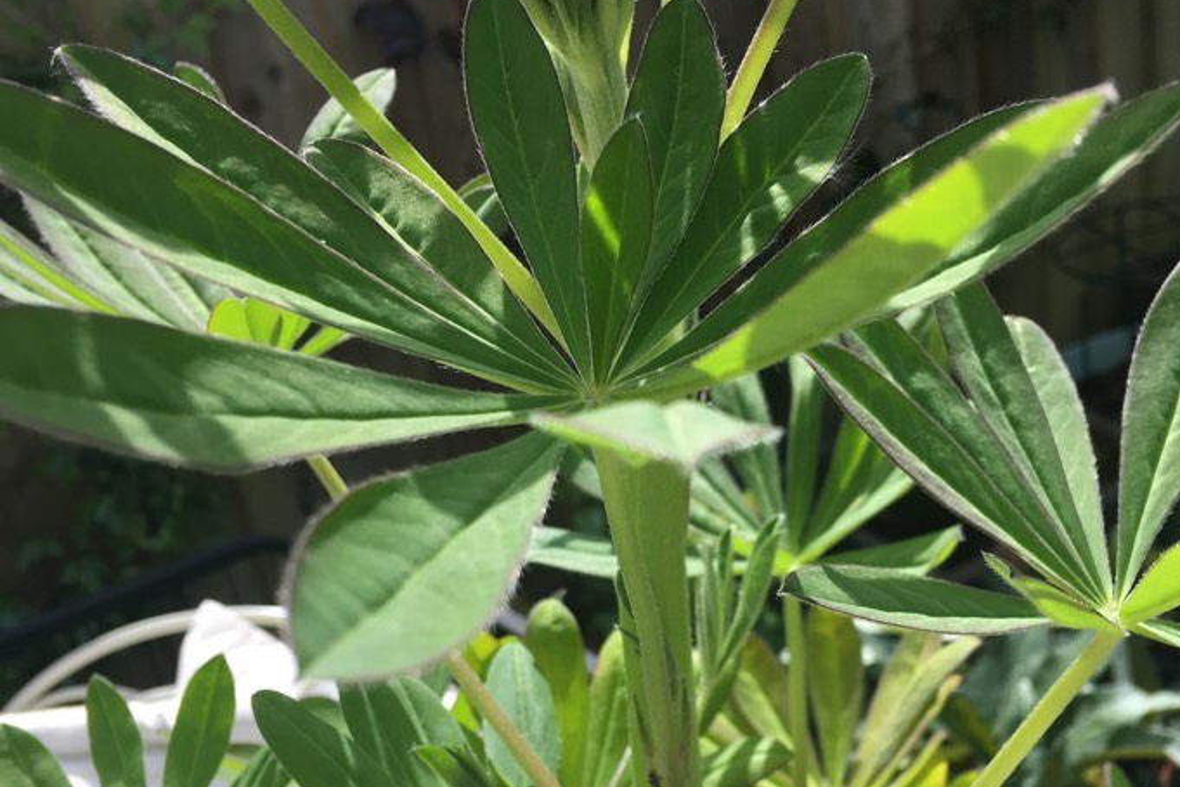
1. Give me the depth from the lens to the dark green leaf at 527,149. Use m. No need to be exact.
That's 0.35 metres.
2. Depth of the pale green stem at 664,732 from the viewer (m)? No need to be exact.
The camera is 0.36 metres from the pale green stem at 664,732.
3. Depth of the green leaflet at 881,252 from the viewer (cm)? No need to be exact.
Depth: 25 centimetres.
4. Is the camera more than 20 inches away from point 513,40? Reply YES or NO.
NO
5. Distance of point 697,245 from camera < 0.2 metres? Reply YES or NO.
NO
